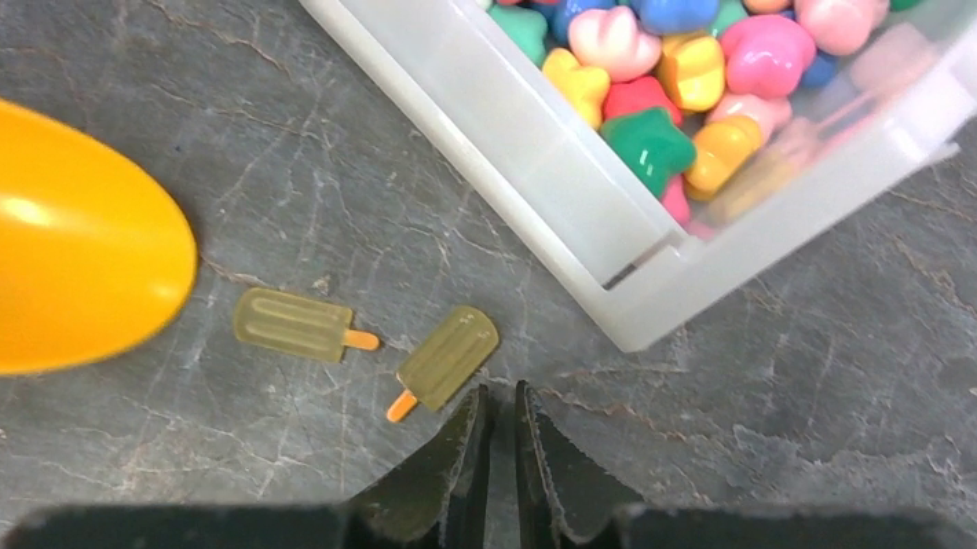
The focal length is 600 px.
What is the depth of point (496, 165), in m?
0.127
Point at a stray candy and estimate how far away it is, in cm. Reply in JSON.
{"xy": [460, 344], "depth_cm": 15.1}
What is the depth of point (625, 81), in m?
0.154
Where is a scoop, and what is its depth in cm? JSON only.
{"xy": [62, 260], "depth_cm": 13.6}
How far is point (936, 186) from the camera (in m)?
0.179
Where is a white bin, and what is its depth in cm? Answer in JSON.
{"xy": [873, 130], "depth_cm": 9.2}
